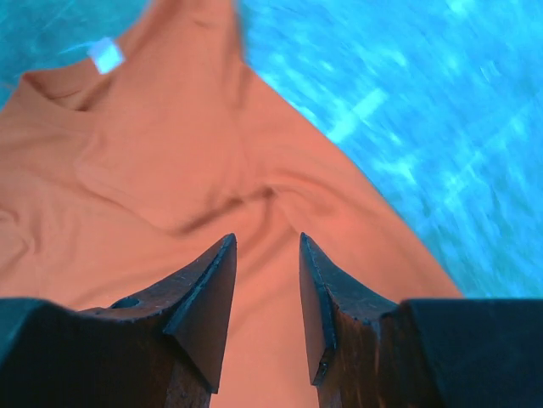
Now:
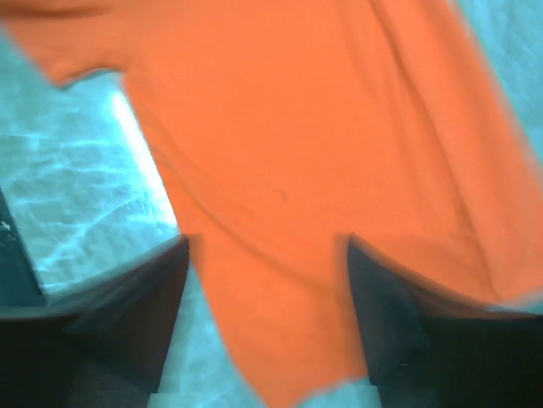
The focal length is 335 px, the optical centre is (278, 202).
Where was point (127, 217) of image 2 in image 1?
out of view
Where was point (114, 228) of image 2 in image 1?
out of view
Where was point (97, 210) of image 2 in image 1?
out of view
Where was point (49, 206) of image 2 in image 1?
out of view
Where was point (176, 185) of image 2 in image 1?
out of view
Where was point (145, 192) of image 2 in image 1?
out of view
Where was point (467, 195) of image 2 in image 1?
out of view
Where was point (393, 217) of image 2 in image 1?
out of view
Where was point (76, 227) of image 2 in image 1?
out of view
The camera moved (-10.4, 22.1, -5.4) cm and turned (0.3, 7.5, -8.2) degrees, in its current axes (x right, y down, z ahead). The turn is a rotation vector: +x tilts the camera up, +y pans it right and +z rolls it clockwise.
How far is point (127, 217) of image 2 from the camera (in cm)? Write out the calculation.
In image 1: out of view, so can't triangulate
Estimated depth ≈ 33.0 cm
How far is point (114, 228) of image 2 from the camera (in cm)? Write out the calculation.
In image 1: out of view, so can't triangulate
Estimated depth ≈ 32.9 cm
